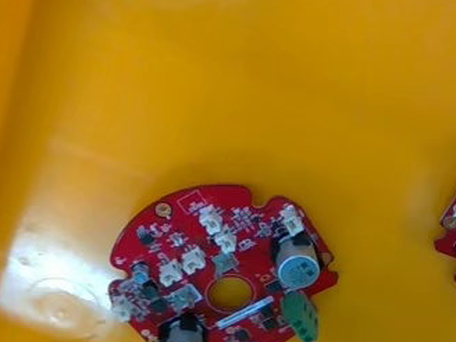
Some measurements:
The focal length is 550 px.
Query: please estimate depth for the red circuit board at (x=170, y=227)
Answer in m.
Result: Approximately 0.219 m
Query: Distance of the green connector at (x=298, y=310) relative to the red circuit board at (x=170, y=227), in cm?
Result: Approximately 6.4 cm
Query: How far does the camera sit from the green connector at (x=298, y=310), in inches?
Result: Approximately 8.9 in
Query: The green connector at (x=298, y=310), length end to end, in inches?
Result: Approximately 0.8 in
